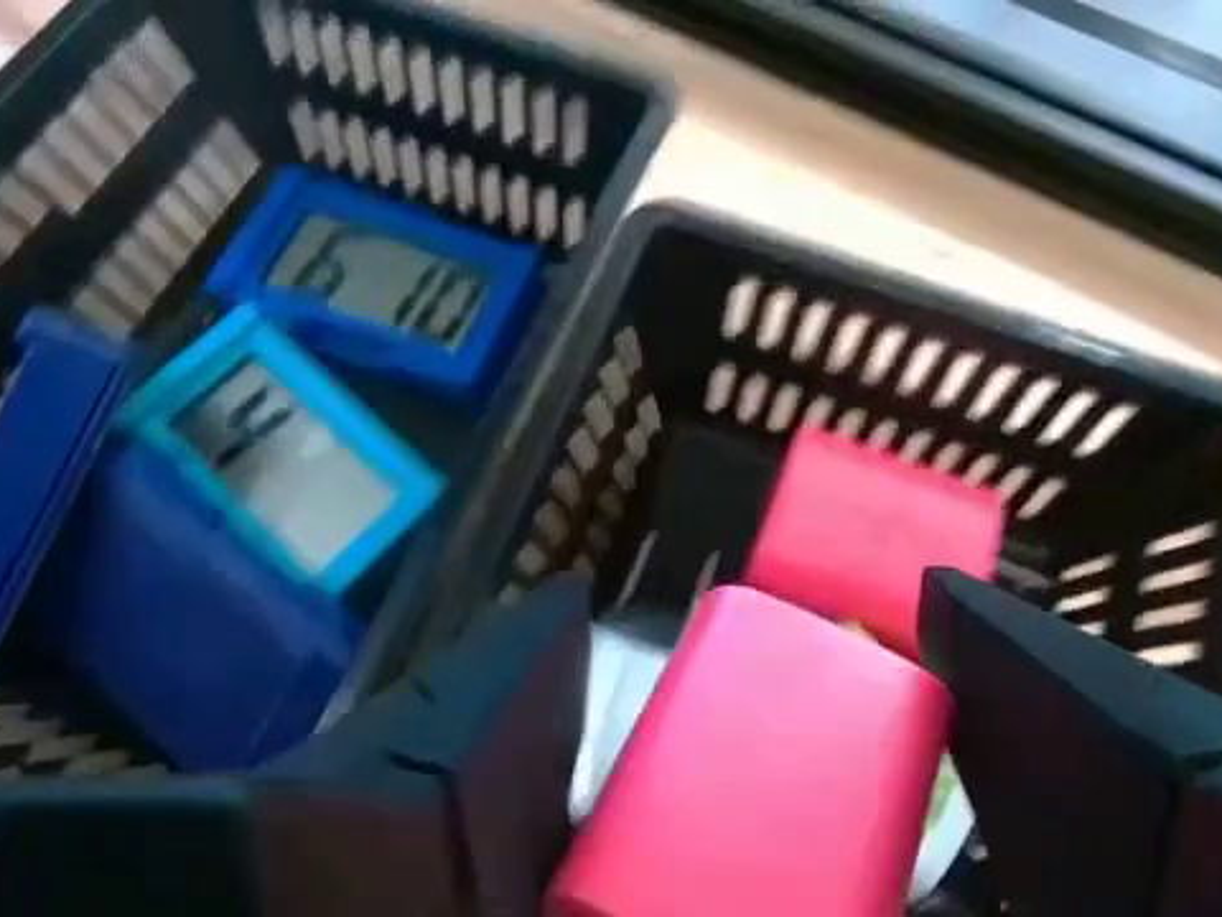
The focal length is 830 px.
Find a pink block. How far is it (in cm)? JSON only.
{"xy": [762, 803], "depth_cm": 7.8}
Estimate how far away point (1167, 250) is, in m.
0.214
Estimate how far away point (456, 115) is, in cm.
17.6
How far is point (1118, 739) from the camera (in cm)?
6.5
